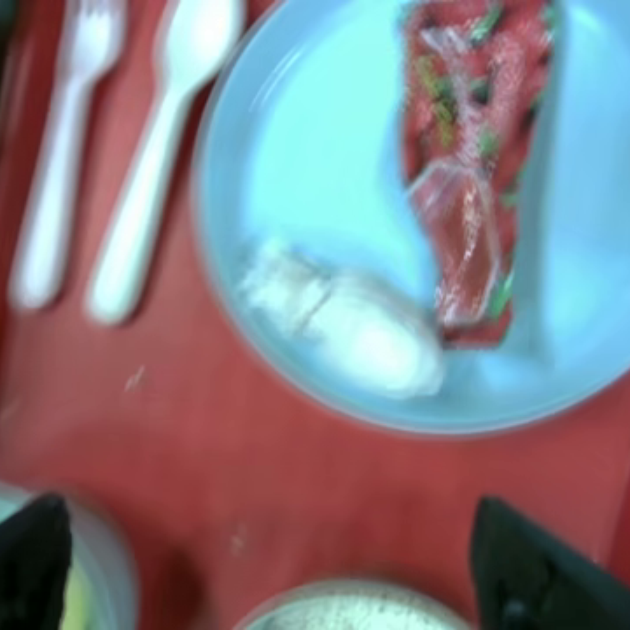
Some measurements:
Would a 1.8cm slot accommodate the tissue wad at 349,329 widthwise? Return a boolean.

False

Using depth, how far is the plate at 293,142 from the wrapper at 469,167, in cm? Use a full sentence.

Measured point to point, the plate at 293,142 and the wrapper at 469,167 are 7.2cm apart.

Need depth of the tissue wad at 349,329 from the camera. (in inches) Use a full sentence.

The camera is separated from the tissue wad at 349,329 by 9.1in.

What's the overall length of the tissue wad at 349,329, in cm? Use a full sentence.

The longest measurement of the tissue wad at 349,329 is around 9.0cm.

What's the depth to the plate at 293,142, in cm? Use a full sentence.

The depth of the plate at 293,142 is 23.7cm.

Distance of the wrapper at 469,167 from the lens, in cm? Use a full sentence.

Measured from the camera, the wrapper at 469,167 is 21.6cm away.

